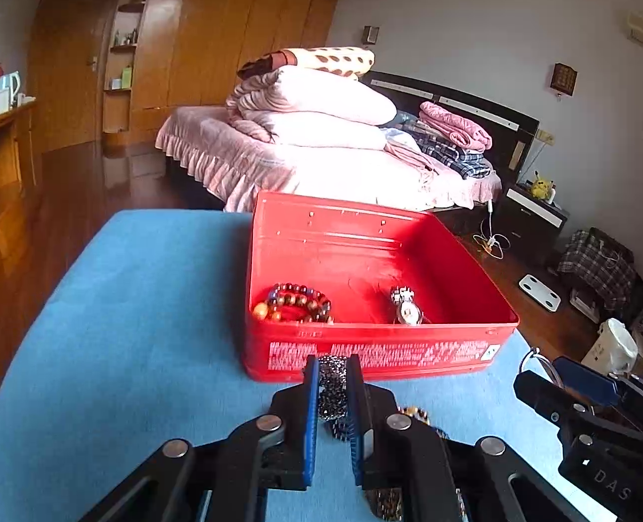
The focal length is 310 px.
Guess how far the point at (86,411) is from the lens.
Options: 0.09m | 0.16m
0.16m
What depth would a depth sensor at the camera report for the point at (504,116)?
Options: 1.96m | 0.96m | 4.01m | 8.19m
1.96m
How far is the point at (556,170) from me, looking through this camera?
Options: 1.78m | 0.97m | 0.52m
1.78m
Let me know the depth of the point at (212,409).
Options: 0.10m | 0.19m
0.19m
